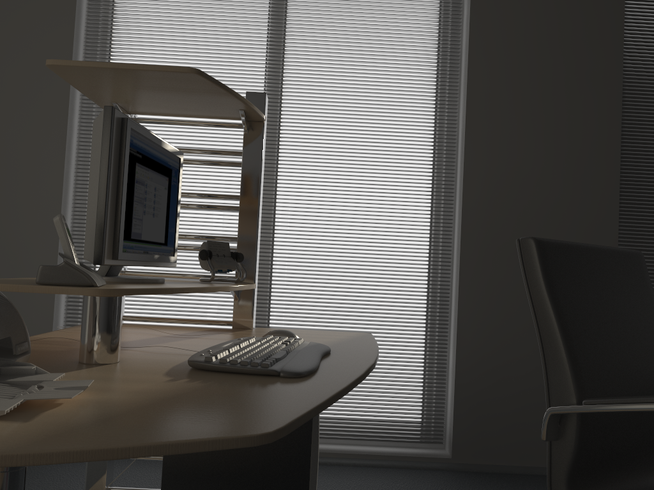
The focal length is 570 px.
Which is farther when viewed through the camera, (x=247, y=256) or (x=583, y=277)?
(x=247, y=256)

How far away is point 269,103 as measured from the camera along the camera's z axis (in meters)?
2.95

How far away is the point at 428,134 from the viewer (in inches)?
117

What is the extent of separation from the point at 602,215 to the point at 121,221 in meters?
2.42

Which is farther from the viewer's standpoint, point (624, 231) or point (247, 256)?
point (624, 231)

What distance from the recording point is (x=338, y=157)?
304 cm

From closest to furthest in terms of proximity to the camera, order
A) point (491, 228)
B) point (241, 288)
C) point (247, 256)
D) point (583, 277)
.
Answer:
1. point (583, 277)
2. point (241, 288)
3. point (247, 256)
4. point (491, 228)

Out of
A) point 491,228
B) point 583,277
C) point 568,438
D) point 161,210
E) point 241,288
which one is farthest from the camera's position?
point 491,228

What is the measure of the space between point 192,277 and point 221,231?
3.01 ft

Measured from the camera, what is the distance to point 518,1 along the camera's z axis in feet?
9.54

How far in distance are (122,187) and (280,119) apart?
5.83ft

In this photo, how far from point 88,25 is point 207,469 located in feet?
7.97

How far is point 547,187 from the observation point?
9.41 ft

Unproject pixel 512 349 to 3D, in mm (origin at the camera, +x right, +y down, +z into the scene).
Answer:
(927, 522, 2830)

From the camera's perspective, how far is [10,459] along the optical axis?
2.03 ft

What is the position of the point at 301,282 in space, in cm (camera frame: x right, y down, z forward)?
(-13, 20, 301)

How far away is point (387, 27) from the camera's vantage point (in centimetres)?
308

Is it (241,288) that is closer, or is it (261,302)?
(241,288)

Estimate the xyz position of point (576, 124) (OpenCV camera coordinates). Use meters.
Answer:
(1.27, -0.62, 2.89)

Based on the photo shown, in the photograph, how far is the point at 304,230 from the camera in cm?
290

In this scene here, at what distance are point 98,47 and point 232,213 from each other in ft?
3.62

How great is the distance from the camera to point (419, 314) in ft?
9.53

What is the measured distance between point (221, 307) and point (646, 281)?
207cm
